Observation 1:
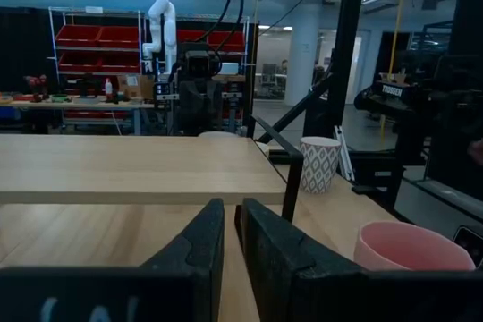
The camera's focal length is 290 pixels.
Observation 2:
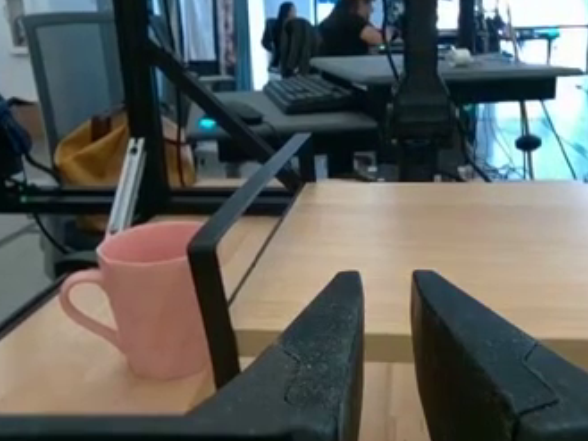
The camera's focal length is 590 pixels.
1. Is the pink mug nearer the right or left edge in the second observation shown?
left
